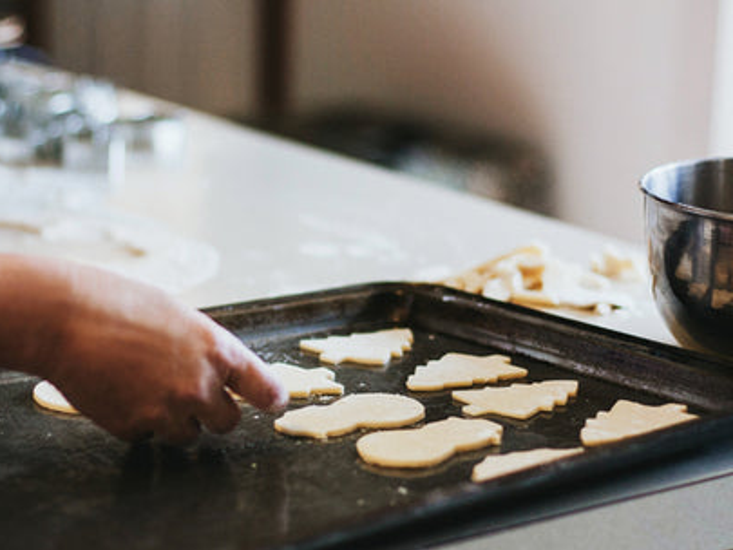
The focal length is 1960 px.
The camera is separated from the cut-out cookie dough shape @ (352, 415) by 1059mm.
